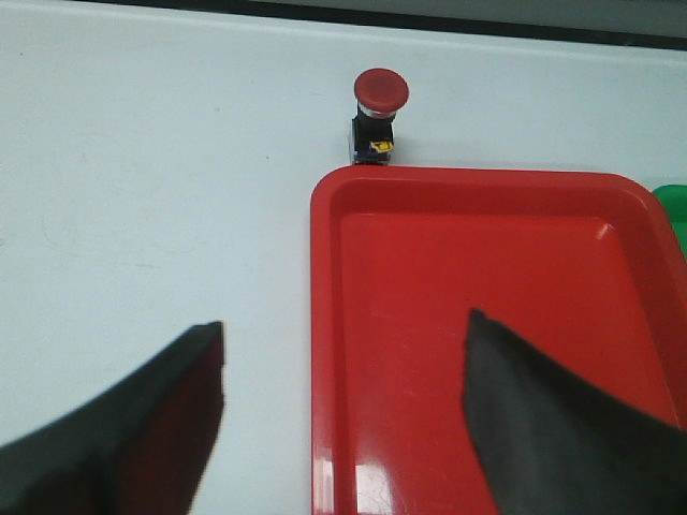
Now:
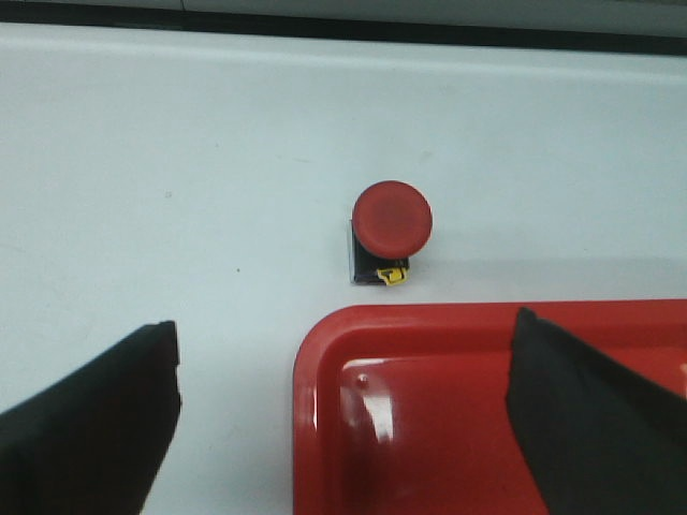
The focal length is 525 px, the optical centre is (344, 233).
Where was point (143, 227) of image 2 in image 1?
[198, 128]
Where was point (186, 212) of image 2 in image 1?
[229, 121]
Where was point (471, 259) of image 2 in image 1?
[442, 157]
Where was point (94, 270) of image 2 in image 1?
[162, 153]
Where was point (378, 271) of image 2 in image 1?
[371, 144]
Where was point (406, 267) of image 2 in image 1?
[392, 142]
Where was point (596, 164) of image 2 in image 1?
[533, 103]
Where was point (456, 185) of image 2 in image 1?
[430, 112]
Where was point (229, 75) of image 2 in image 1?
[262, 40]
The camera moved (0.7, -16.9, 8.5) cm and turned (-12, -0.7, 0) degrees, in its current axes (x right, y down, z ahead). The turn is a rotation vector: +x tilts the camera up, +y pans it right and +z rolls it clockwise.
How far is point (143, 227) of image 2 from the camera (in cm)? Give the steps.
Match in image 1: (198, 128)
Lens distortion: small
Corrected for the turn = (198, 128) rotated by (12, 0.7, 0) degrees = (195, 7)
Parallax in y = 7 - 227 = -220 px
Pixels from centre = 7 - 233 = -226 px
Depth = (focal length * move down - pixels from centre * move ahead) / parallax = (525 * (-16.9) - (-226) * 8.5) / (-220) = (-8872.5 - (-1921)) / (-220) = -6951.5 / (-220) = 31.6 cm
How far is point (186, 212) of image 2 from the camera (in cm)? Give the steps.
Match in image 1: (229, 121)
Lens distortion: small
Corrected for the turn = (229, 121) rotated by (12, 0.7, 0) degrees = (228, -1)
Parallax in y = -1 - 212 = -213 px
Pixels from centre = -1 - 233 = -234 px
Depth = (focal length * move down - pixels from centre * move ahead) / parallax = (525 * (-16.9) - (-234) * 8.5) / (-213) = (-8872.5 - (-1989)) / (-213) = -6883.5 / (-213) = 32.3 cm
